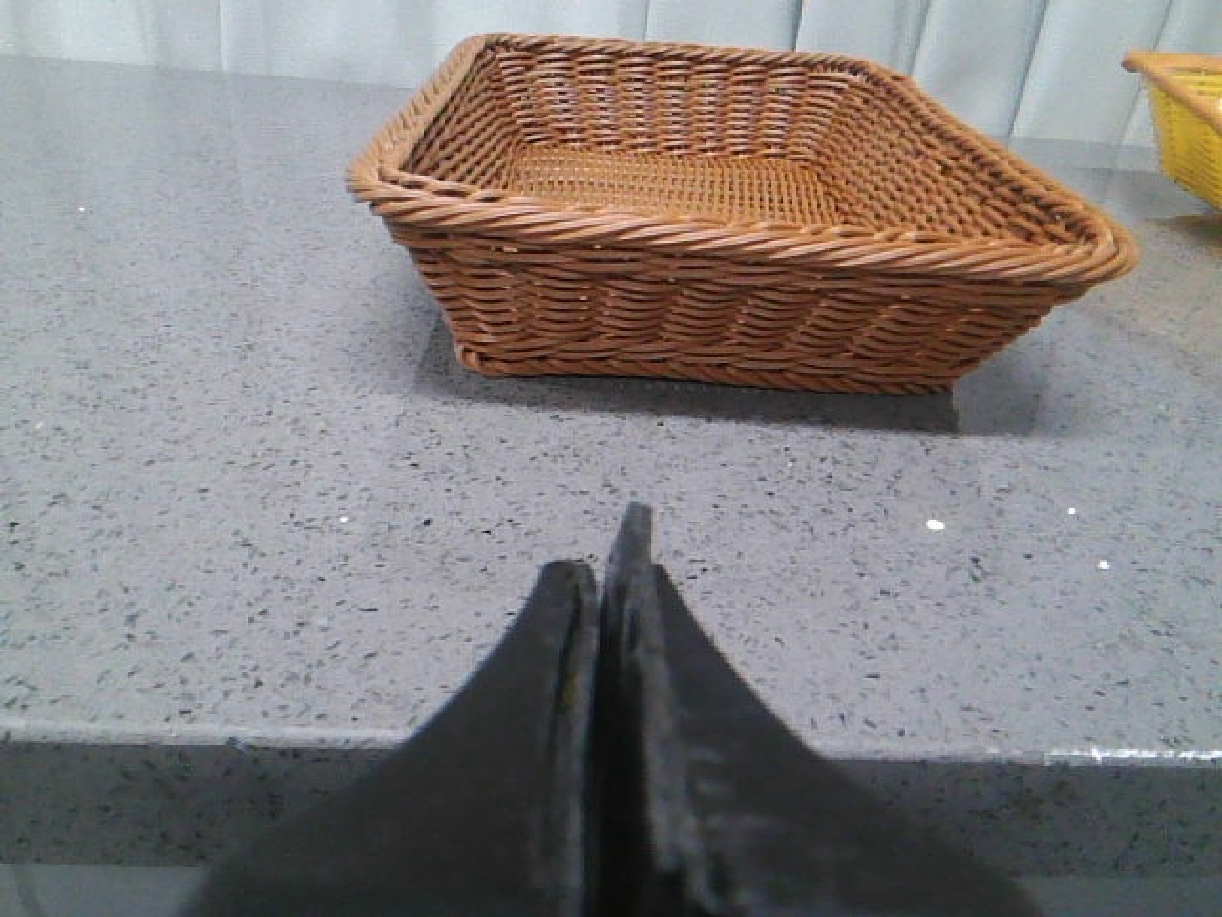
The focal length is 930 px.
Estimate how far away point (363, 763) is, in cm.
18.0
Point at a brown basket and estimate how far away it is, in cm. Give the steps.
Position in the image: (736, 287)
Edges: (356, 198), (1129, 234)
Apparent size = sqrt((1129 - 356)^2 + (234 - 198)^2) = 774 px
True size ≈ 23.1 cm
Distance = focal length * true size / apparent size = 930 * 23.1 / 774 = 27.8 cm
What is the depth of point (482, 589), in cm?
22.0
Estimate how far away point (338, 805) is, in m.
0.064
